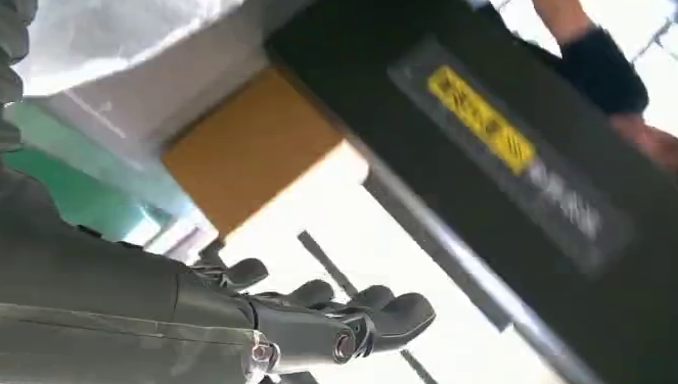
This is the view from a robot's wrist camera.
So how far away from us is the surface at (453, 175) in this picture? In meters, please.
Somewhere near 0.333 meters.

I want to know how far the surface at (363, 227) is from the camera. In meters, please.
Looks like 2.562 meters.

What's the camera's distance to the surface at (132, 18)? In meters, please.
0.177 meters from the camera.

Distance from camera to the surface at (291, 182) minus distance to the surface at (548, 134): what is it? In meters, please.
My estimate is 0.073 meters.

Tell me: the surface at (180, 156) or the surface at (387, 225), which is nearer the camera?
It looks like the surface at (180, 156) is nearer.

Kindly provide the distance between the surface at (363, 227) and the surface at (387, 225). In meters, please.
Roughly 0.135 meters in a straight line.

Work out how far the surface at (453, 175) is from the surface at (132, 18). In meters, please.
approx 0.238 meters

